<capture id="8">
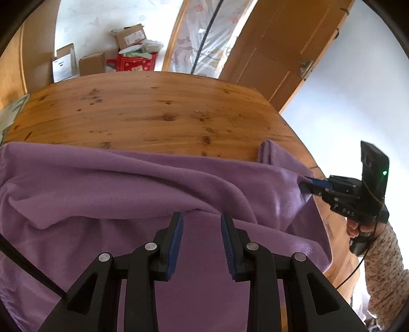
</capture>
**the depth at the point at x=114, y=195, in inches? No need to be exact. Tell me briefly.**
Roughly 5 in from the viewpoint.

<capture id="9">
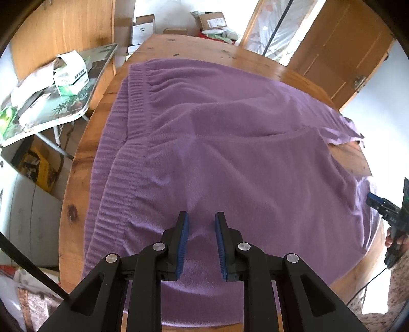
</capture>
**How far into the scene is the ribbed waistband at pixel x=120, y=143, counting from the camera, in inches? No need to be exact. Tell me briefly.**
The ribbed waistband at pixel x=120, y=143 sits about 5 in away.

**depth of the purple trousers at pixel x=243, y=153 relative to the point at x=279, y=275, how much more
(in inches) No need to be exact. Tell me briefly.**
The purple trousers at pixel x=243, y=153 are 4 in farther back.

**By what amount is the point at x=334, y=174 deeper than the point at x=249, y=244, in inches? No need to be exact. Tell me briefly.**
Close to 4 in.

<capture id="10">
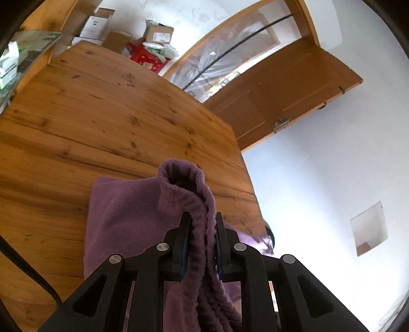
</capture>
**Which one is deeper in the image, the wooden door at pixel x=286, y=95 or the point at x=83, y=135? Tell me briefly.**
The wooden door at pixel x=286, y=95 is farther.

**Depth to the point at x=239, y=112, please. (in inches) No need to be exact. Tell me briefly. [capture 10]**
62 in, roughly.

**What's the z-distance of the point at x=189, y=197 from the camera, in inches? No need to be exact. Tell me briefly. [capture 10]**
Maybe 4 in.

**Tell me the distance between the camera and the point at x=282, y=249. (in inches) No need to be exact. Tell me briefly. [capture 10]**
Maybe 53 in.

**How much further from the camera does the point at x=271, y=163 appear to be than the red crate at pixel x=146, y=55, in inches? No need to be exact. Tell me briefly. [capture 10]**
28 in more distance.

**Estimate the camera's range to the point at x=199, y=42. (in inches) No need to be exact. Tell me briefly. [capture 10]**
40 in, roughly.

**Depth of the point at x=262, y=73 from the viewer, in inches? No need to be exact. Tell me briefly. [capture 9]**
The point at x=262, y=73 sits about 13 in away.

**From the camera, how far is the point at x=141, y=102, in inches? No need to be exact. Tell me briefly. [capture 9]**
Close to 6 in.

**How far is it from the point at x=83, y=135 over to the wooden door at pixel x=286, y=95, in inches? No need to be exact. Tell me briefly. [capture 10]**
Around 63 in, point to point.

